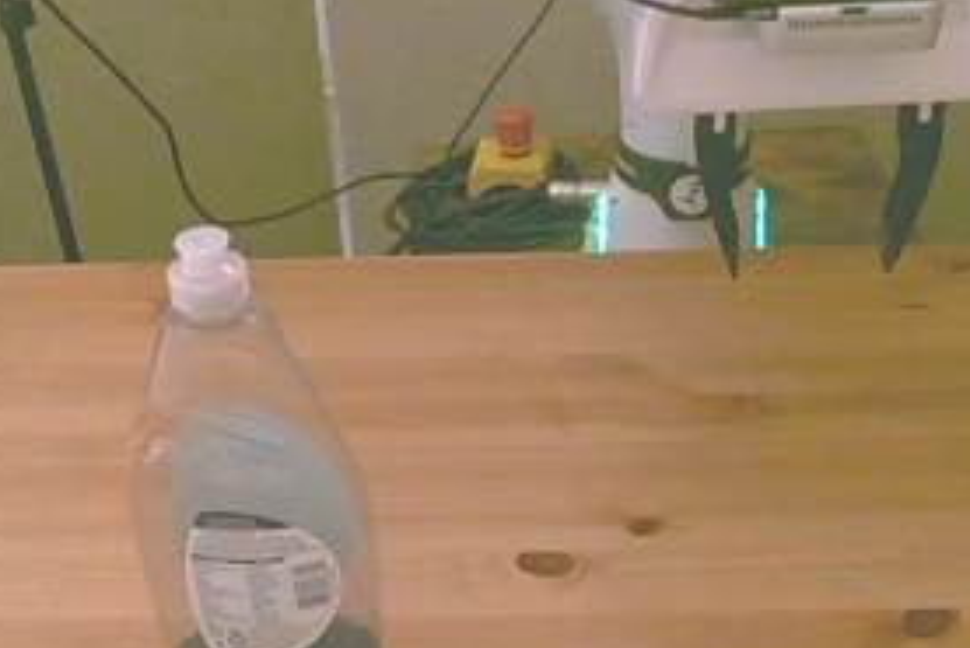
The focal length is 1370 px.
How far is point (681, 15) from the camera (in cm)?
68.9
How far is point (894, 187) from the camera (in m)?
0.739
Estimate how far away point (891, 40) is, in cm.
69.3
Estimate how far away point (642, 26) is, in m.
0.690
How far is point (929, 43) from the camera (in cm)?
69.3
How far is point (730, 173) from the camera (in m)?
0.734
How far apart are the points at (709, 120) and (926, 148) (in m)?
0.116
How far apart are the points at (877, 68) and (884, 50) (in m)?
0.009
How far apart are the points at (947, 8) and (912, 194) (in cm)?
10.0
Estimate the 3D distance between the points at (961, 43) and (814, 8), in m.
0.077
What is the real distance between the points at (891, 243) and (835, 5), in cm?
13.9
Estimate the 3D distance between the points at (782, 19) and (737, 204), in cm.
10.2
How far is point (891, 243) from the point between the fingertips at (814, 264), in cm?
4.3
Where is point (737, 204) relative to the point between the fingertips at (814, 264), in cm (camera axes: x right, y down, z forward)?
-4.8, -3.0, -2.6
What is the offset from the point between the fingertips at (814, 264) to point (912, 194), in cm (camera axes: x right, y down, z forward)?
4.5, -3.6, -3.1
